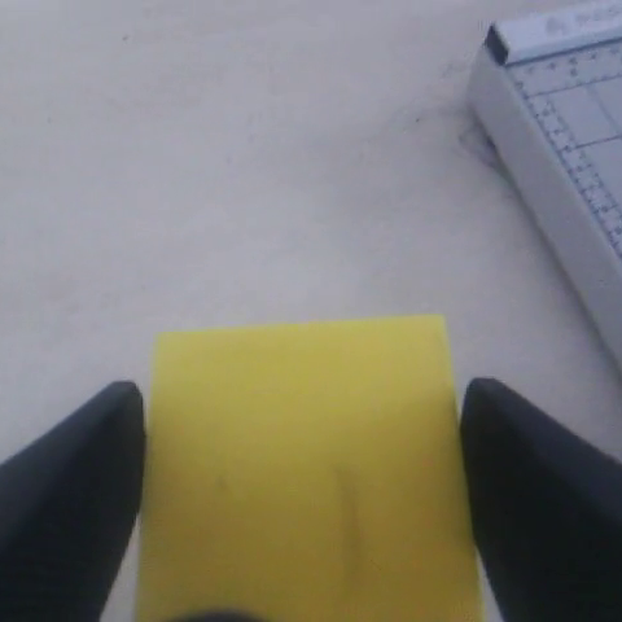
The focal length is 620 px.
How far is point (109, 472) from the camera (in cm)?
10.2
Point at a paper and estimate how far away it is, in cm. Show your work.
Pixel: (306, 498)
Edge pixels: (148, 469), (461, 469)
Span in pixels = 461 − 148 = 313 px
Actual span ≈ 5.8 cm
Distance = focal length × actual span ÷ span in pixels = 620 × 5.8 ÷ 313 = 11.5 cm
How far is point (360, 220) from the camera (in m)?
0.286
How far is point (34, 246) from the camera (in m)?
0.280
